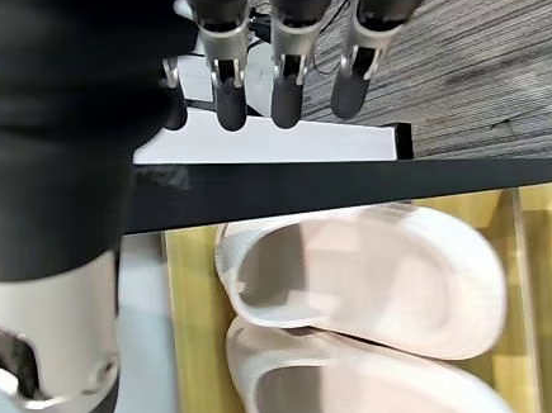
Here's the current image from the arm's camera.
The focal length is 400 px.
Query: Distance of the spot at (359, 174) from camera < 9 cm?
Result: No
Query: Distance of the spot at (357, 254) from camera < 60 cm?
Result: Yes
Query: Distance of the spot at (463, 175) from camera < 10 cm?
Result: No
